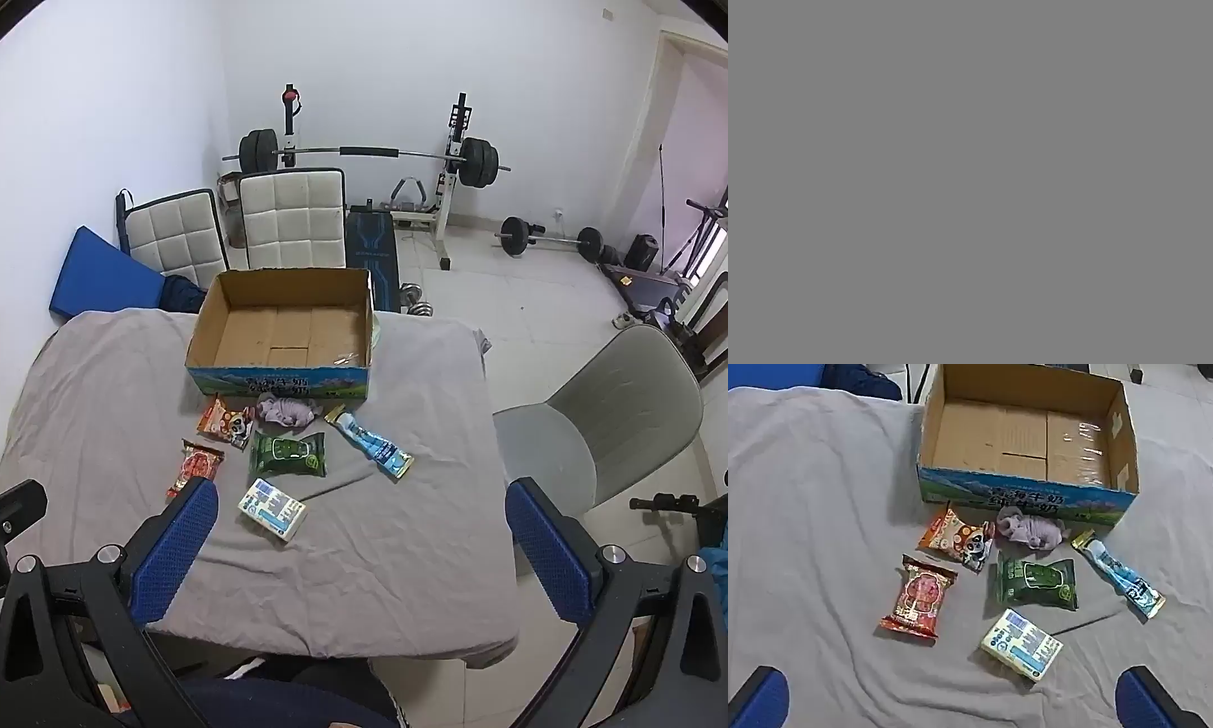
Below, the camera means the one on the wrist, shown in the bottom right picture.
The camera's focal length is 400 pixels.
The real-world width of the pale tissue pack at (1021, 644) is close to 64 millimetres.
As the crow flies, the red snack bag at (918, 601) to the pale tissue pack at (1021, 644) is 151 millimetres.
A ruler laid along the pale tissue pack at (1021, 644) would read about 90 millimetres.
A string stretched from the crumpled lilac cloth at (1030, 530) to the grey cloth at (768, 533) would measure 412 millimetres.
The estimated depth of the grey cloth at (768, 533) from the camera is 593 millimetres.
